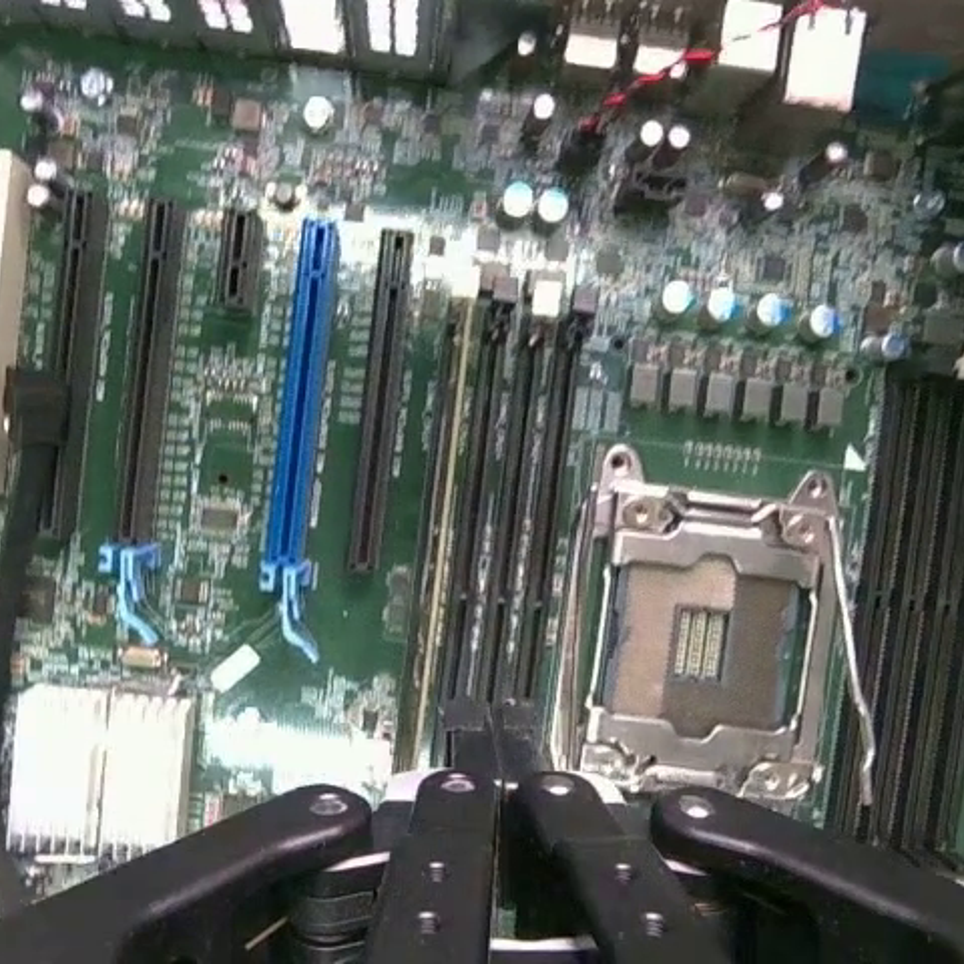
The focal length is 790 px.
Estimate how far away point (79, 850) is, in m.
0.21
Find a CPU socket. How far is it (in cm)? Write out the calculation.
Location: (703, 641)
Opposite edges: (602, 616), (833, 642)
Apparent span = √((833 − 602)² + (642 − 616)²) = 232 px
Real span ≈ 6.7 cm
Depth = focal length × real span / apparent span = 790 × 6.7 / 232 = 22.8 cm
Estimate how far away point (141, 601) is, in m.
0.21
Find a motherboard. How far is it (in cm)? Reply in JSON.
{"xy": [227, 585], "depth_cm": 21.6}
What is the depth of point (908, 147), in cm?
22.1
